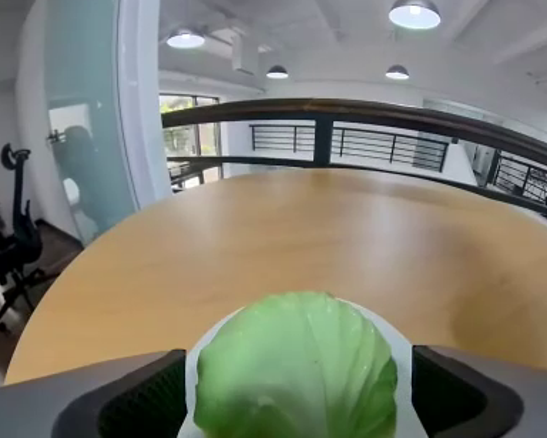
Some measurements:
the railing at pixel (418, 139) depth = 485.9 centimeters.
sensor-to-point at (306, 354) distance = 8.0 centimeters.
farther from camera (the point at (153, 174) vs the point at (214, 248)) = The point at (153, 174).
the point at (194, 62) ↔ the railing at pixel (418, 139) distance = 572.8 centimeters.
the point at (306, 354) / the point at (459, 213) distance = 48.4 centimeters.
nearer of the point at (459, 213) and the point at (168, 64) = The point at (459, 213).
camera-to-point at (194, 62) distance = 421.2 centimeters.
